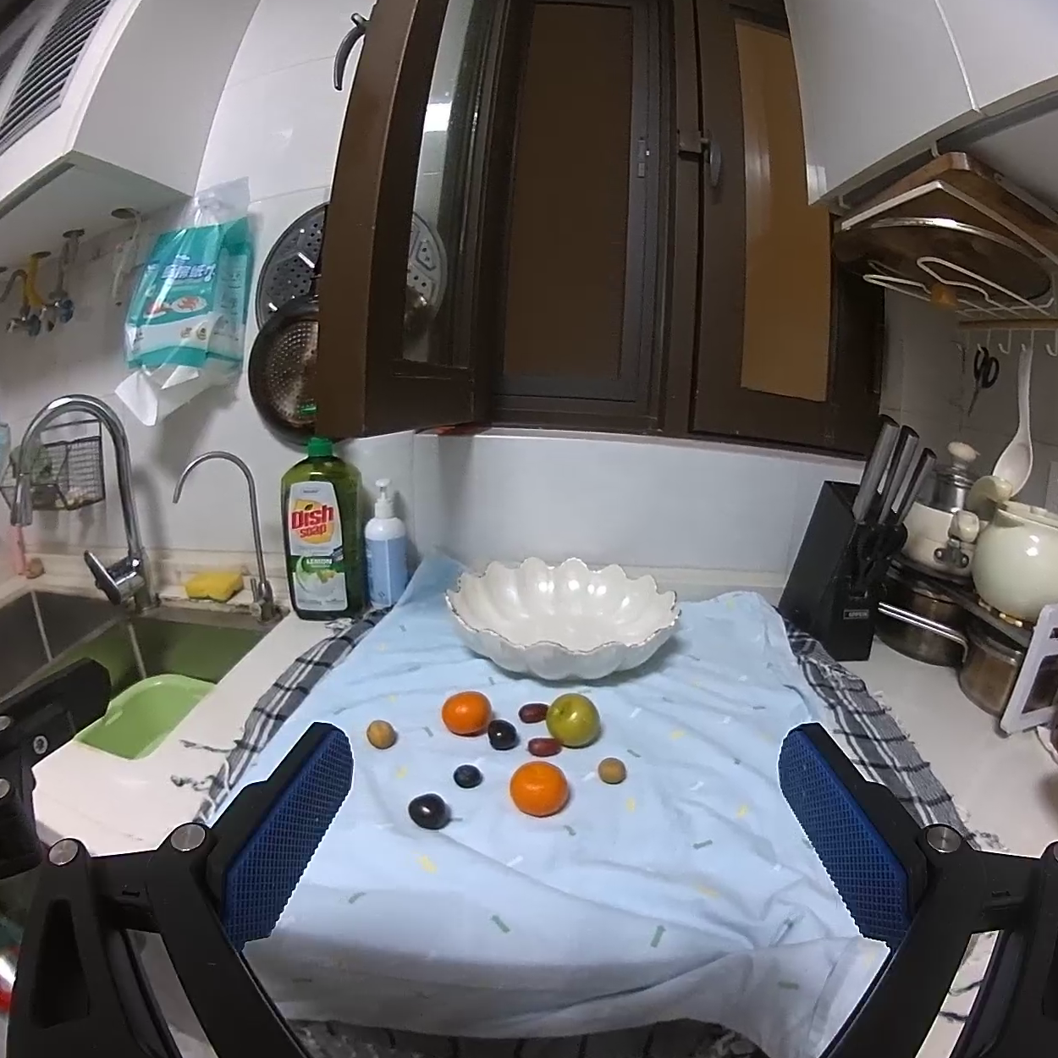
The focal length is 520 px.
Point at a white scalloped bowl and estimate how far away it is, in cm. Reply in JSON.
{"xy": [563, 619], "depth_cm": 71.0}
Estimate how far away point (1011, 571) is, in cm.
44.3
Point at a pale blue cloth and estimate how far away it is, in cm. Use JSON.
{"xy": [559, 875], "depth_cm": 31.2}
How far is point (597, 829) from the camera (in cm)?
35.9
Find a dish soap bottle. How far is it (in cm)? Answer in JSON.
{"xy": [320, 533], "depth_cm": 63.4}
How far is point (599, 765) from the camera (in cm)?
41.9
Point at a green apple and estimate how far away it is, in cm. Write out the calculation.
Location: (572, 719)
Endpoints: (566, 693), (579, 748)
Apparent size = √((579 - 566)² + (748 - 693)²) = 57 px
True size ≈ 5.2 cm
Distance from the camera = focal length · true size / apparent size = 520 · 5.2 / 57 = 47.4 cm
